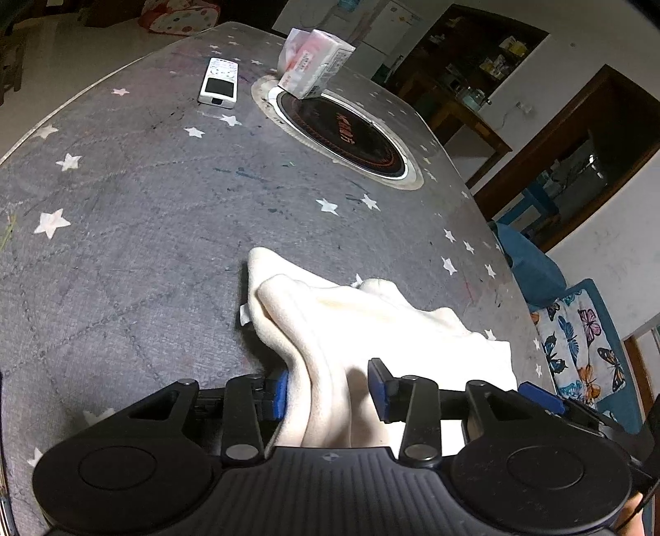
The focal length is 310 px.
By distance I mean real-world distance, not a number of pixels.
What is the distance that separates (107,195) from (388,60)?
4.851 m

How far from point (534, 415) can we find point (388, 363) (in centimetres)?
12.5

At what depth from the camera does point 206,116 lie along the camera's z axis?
0.270 metres

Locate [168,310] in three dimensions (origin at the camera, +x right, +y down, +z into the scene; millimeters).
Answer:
(-90, 11, 152)

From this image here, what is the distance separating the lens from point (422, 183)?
47.1cm

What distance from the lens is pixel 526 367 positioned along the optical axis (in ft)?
1.109

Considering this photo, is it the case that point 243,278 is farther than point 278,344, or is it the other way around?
point 243,278

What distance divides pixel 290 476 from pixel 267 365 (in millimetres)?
118

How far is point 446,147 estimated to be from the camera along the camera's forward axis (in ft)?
9.186

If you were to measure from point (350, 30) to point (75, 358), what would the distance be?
4.921 metres

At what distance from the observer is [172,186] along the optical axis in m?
0.198

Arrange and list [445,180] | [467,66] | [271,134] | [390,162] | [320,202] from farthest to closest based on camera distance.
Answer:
1. [467,66]
2. [445,180]
3. [390,162]
4. [271,134]
5. [320,202]

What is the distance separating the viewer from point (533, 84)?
72.07 inches

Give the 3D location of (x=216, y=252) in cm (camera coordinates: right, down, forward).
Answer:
(-7.5, -2.4, 18.9)

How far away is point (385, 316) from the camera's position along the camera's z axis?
204 mm

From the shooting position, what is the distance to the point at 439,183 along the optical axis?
0.527m

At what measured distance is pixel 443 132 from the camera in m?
2.781

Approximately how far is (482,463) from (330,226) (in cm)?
23.8

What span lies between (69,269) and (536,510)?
214 mm

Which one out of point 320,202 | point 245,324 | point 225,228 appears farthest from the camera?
point 320,202

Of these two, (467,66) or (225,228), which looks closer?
(225,228)

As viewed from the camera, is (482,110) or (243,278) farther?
(482,110)

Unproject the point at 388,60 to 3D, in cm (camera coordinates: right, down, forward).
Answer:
(84.4, -339.8, 355.4)
